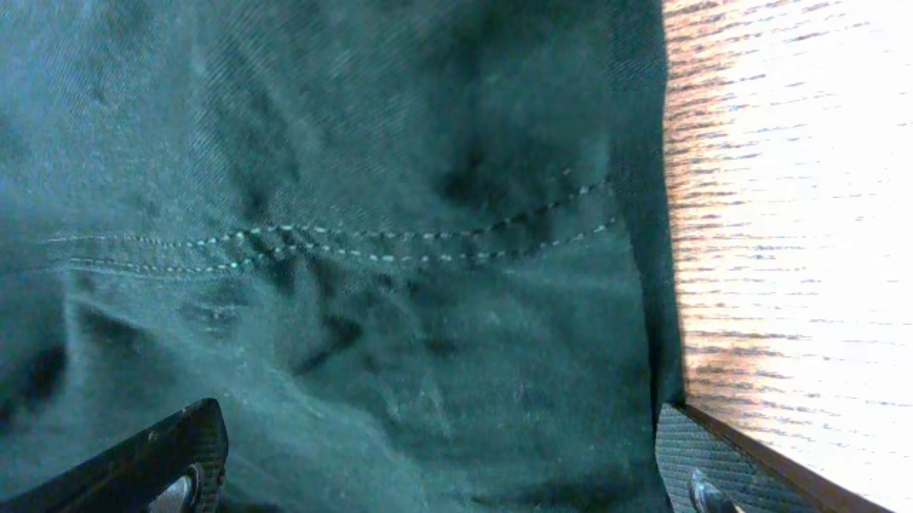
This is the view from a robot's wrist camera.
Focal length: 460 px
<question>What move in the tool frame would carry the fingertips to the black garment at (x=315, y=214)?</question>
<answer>Move the gripper 3.3 cm to the left, 3.4 cm up and 3.3 cm forward.</answer>
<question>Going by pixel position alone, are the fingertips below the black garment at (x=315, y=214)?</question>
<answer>Yes.</answer>
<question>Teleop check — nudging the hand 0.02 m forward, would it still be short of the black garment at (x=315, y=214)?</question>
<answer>Yes.</answer>
